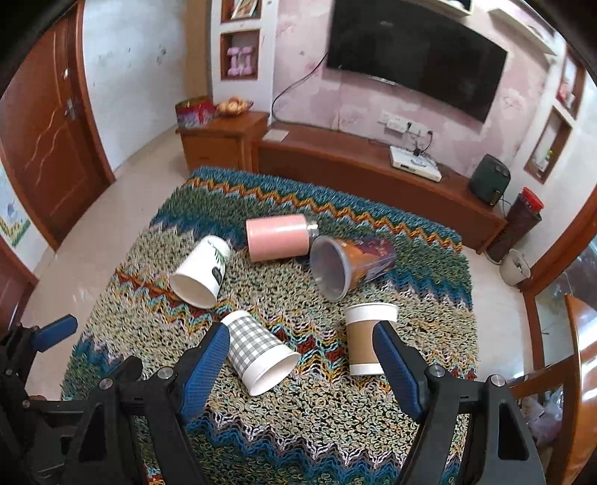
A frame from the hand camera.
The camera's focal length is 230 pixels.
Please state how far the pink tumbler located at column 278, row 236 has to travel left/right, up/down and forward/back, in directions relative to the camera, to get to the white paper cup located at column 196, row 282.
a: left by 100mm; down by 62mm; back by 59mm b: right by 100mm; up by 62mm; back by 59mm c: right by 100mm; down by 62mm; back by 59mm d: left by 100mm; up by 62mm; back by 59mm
a
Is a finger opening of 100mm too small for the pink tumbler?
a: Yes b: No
b
